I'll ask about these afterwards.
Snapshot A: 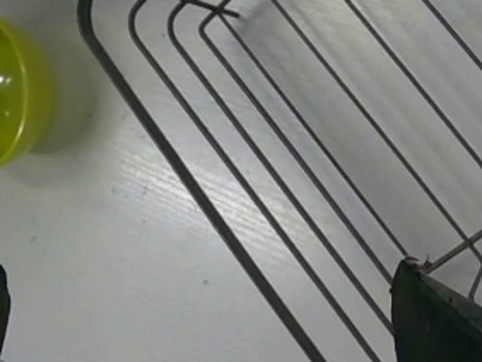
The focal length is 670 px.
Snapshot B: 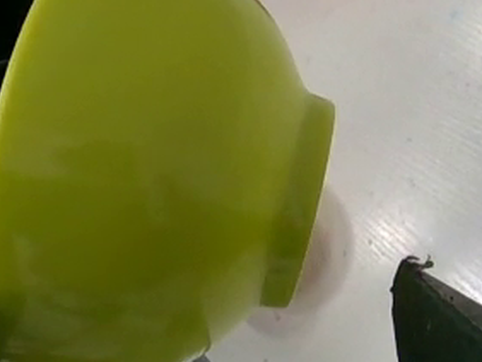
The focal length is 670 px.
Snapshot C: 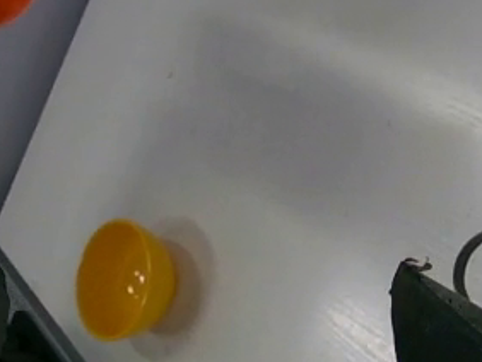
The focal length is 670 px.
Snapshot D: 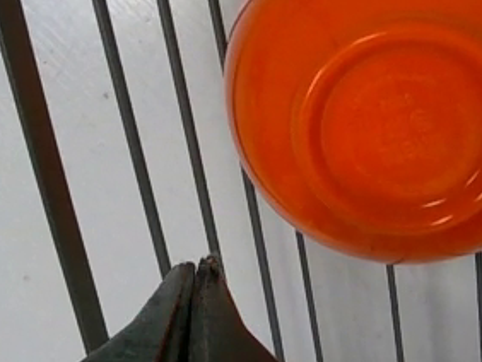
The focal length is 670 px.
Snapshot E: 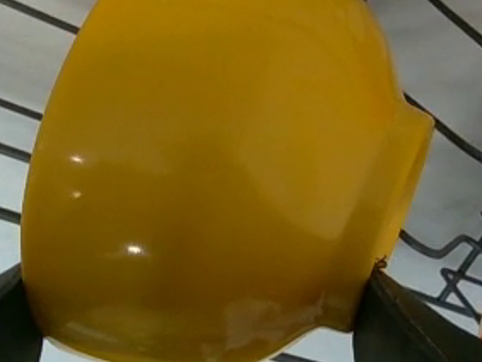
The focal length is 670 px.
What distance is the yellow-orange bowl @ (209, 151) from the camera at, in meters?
0.114 meters

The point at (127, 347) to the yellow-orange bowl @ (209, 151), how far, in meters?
0.040 meters

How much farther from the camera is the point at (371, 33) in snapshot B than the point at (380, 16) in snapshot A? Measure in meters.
0.143 meters

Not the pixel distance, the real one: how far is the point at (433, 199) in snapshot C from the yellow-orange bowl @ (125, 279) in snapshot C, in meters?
0.315 meters

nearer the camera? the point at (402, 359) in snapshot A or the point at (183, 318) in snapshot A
the point at (402, 359) in snapshot A

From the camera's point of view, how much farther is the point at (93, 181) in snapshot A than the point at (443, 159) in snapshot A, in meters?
0.100 meters

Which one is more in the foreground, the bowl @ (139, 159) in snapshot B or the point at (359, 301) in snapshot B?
the bowl @ (139, 159) in snapshot B

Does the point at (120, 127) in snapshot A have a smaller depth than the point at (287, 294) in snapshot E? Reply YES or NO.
NO

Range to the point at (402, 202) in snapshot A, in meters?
0.384 meters

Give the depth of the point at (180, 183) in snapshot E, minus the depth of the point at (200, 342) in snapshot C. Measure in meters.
-0.481 meters

